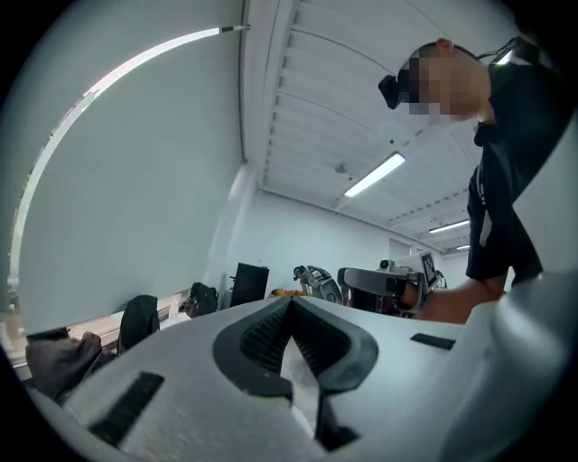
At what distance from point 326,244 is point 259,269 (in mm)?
2168

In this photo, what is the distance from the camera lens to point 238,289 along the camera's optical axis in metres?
1.63

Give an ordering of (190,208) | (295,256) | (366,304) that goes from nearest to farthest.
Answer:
(366,304)
(190,208)
(295,256)

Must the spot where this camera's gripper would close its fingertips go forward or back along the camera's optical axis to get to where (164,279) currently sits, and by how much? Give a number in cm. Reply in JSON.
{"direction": "forward", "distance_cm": 78.9}

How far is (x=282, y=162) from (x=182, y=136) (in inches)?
78.30

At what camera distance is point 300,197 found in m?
3.37

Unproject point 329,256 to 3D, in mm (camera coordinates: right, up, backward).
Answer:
(1041, -667, -3376)

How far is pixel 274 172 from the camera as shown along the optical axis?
284.0 cm

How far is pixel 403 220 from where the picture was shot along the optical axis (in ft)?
10.51

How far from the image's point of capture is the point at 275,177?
298.4cm

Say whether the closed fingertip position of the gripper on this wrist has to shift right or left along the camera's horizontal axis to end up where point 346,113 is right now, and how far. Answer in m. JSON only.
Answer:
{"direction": "right", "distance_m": 0.730}

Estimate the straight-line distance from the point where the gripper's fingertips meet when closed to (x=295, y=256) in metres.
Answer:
3.19

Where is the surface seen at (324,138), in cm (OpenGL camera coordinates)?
(55.2, 141.4, -181.6)

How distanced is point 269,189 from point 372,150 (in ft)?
7.70

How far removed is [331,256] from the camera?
3.39 metres

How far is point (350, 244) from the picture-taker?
353.1 cm

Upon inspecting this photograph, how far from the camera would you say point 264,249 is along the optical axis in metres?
3.13

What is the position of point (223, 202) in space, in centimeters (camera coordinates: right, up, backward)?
(-102.2, 44.5, -200.6)

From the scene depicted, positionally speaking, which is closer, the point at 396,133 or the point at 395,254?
the point at 396,133

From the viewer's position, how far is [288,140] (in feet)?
6.47

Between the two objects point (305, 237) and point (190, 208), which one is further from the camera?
point (305, 237)

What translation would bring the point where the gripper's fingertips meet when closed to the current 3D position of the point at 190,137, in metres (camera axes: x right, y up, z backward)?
(-0.797, 0.804, -0.716)

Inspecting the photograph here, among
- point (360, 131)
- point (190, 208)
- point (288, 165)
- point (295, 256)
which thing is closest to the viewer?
point (190, 208)

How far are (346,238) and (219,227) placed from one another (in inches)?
121.79

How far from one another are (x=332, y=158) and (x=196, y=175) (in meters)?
2.09

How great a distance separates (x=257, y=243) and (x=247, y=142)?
210.6cm

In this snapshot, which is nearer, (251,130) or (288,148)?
(251,130)
